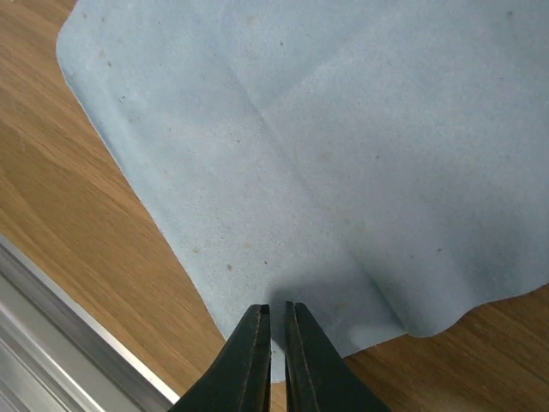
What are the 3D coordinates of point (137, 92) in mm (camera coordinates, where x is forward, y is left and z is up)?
(104, 43, 36)

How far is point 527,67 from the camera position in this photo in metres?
0.068

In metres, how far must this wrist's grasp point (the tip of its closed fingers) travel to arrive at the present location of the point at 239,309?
0.015

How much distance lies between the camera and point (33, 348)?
15.0 centimetres

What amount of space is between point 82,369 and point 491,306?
152mm

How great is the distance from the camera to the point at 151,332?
12.0 cm

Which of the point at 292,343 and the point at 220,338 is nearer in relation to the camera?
the point at 292,343

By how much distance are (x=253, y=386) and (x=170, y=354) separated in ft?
0.217

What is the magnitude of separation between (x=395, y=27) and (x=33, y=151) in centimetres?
13.2

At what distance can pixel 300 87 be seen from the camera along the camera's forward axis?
85 mm

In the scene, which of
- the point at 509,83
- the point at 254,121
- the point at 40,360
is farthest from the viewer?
the point at 40,360

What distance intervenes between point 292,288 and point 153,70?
77 mm

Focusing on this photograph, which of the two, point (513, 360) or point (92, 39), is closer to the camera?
point (513, 360)

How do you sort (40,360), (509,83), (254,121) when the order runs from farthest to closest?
(40,360)
(254,121)
(509,83)

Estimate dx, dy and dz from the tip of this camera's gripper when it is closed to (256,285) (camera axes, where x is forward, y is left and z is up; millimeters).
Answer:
(6, 6, 9)

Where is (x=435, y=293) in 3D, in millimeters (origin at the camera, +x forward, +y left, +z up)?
(81, -39, -21)

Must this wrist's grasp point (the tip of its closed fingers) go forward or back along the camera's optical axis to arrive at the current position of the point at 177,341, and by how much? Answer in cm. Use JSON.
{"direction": "forward", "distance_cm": 2.0}

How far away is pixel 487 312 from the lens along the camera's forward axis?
0.256 feet

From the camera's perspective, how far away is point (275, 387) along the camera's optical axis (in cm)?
10.4

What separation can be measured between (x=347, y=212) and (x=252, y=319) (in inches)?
1.42

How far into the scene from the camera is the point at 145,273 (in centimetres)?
11.6

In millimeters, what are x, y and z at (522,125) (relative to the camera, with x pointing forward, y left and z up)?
(69, -52, 17)

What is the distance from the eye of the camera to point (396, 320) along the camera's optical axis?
8.6 centimetres

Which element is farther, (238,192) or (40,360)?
(40,360)

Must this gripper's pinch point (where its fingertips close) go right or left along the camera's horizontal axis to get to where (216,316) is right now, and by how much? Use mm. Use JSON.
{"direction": "left", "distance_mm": 20}

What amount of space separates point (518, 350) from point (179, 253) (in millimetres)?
95

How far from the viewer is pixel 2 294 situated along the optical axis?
0.151m
